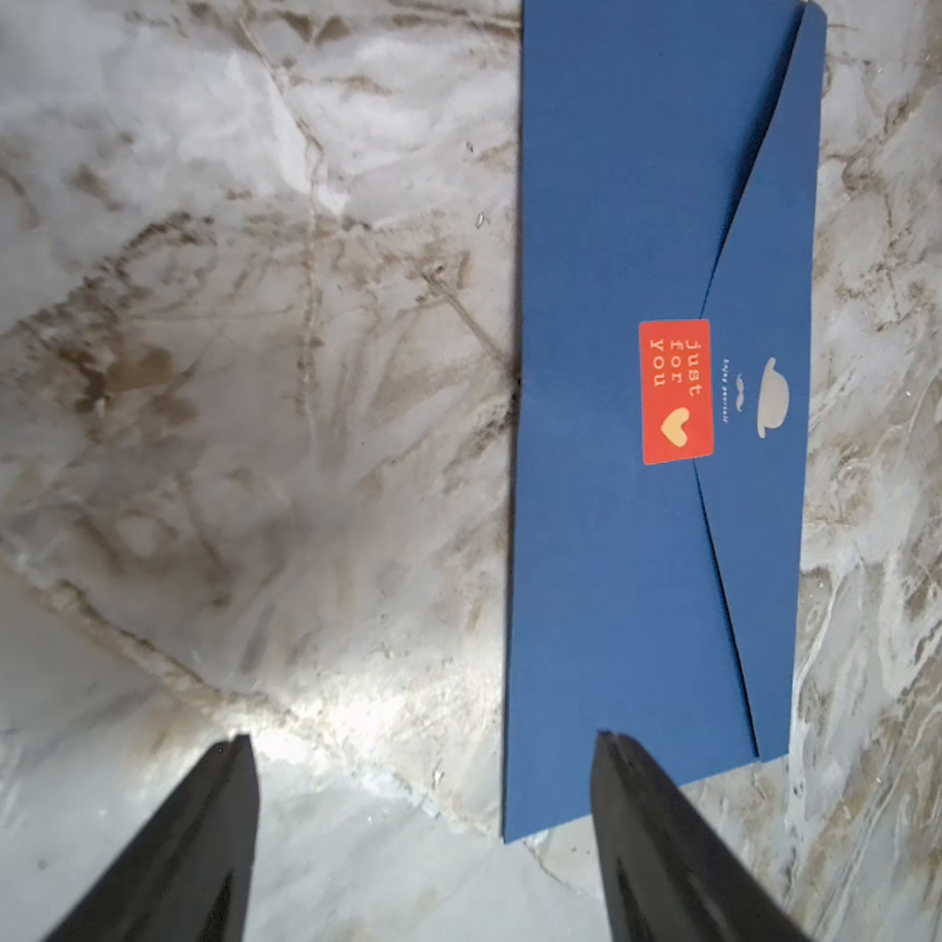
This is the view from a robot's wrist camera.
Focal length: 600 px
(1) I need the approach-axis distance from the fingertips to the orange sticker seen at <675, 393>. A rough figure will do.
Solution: 9 cm
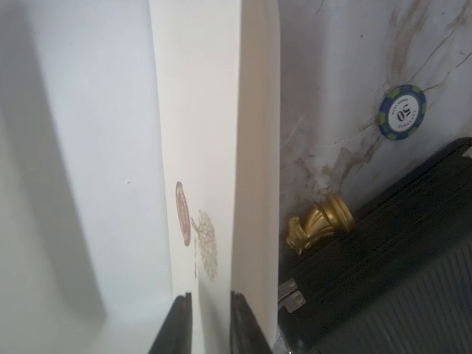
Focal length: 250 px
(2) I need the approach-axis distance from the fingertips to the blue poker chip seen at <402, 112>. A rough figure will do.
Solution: 13 cm
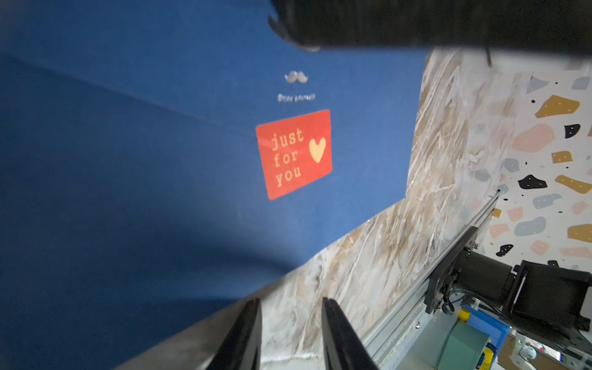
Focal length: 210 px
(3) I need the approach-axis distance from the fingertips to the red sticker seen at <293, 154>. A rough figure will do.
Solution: 2 cm
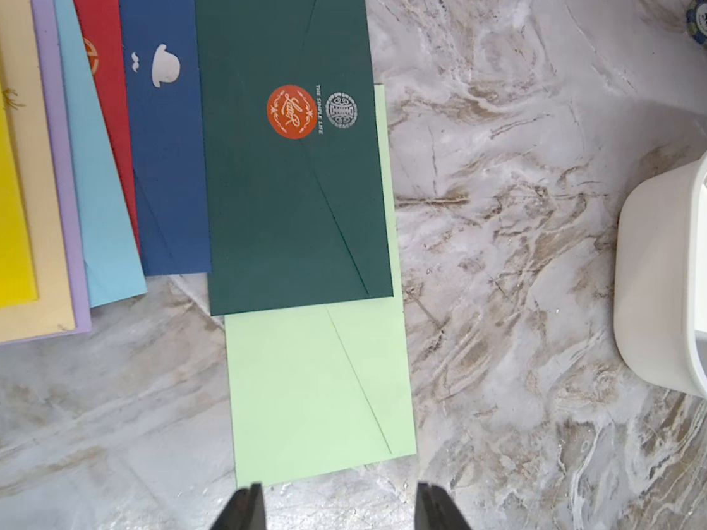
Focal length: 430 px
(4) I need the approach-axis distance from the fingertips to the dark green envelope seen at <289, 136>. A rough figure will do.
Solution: 20 cm
